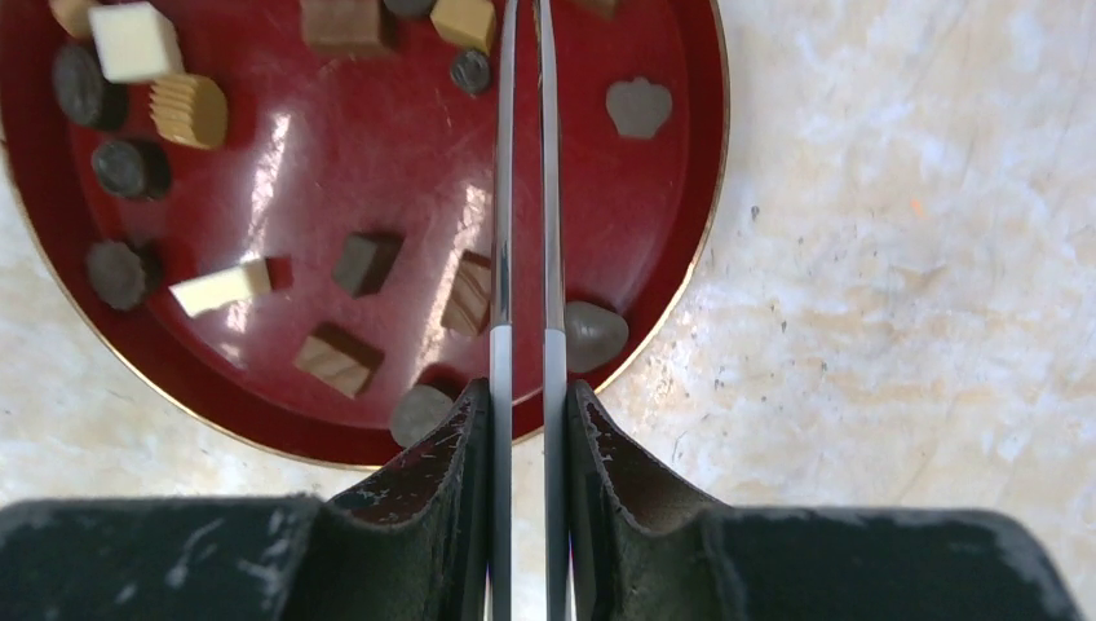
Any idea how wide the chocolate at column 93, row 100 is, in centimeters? 2.3 centimeters.
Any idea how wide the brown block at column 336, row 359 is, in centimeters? 2.4 centimeters.
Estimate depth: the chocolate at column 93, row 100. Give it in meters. 0.235 meters.
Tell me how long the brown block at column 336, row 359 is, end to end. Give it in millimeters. 35 millimeters.
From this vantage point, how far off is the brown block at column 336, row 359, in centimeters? 25.7 centimeters.
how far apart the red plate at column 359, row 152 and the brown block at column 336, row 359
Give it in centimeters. 9.5 centimeters.
